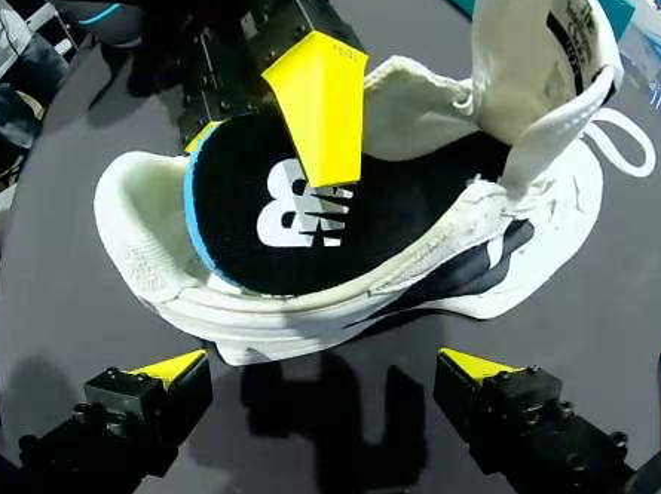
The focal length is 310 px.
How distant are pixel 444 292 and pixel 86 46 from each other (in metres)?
0.637

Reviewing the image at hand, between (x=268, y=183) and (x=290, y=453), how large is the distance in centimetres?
14.6

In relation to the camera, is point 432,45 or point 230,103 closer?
point 230,103

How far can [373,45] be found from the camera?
0.282 metres

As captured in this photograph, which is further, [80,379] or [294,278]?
[80,379]

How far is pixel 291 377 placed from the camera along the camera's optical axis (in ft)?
0.546

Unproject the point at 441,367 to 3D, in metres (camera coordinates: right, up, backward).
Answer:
(0.041, -0.044, -0.103)

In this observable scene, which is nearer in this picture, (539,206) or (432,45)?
(539,206)

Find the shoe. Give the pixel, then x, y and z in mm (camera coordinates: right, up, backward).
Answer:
(287, 310), at (-13, -20, -97)

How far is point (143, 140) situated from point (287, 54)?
9.12 inches

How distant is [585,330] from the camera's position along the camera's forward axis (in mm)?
168

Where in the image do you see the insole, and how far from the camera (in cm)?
[272, 221], 9.8 cm

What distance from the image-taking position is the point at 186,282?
0.088m

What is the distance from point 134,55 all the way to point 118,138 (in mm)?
171

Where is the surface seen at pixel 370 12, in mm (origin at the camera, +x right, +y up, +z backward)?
(52, 295, -315)

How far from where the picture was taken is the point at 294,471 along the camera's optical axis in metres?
0.145

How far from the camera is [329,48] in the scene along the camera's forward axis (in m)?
0.070

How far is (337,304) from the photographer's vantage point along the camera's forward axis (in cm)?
9.7

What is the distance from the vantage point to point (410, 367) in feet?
0.550
